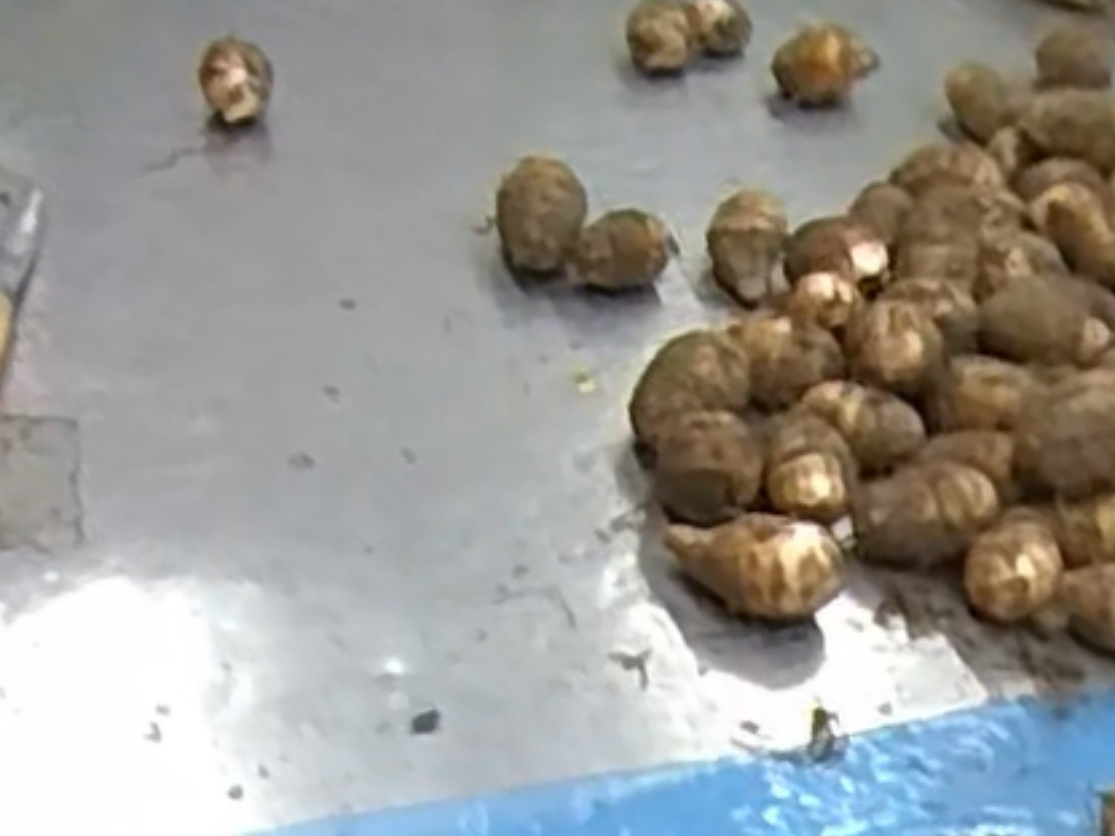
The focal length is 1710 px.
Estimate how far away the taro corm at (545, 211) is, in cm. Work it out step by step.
Edges: (539, 155), (539, 283)
Real size ≈ 5.6 cm
Apparent size = 283 - 155 = 128 px
Distance from the camera = focal length * real size / apparent size = 1710 * 5.6 / 128 = 74.8 cm
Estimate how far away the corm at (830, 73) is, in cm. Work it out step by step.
Edges: (771, 65), (877, 65)
Real size ≈ 5.5 cm
Apparent size = 877 - 771 = 106 px
Distance from the camera = focal length * real size / apparent size = 1710 * 5.5 / 106 = 88.7 cm
